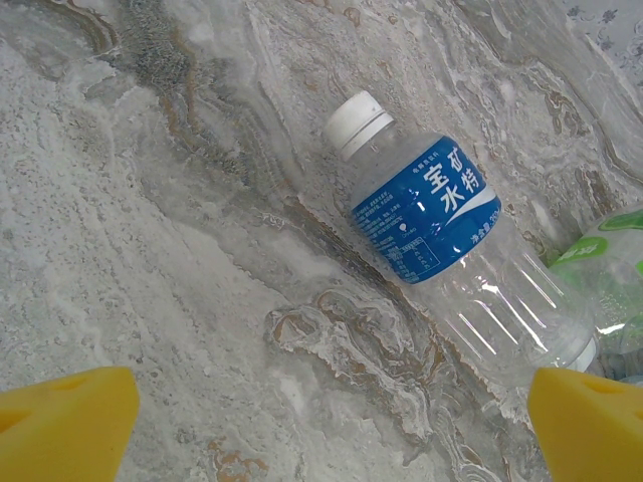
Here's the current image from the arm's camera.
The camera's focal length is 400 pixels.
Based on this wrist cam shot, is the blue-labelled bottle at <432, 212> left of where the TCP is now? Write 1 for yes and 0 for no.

0

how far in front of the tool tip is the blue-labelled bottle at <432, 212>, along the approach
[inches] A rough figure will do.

4 inches.

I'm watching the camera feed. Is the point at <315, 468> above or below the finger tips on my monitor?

Below.

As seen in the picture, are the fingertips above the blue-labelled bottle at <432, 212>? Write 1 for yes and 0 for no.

0.

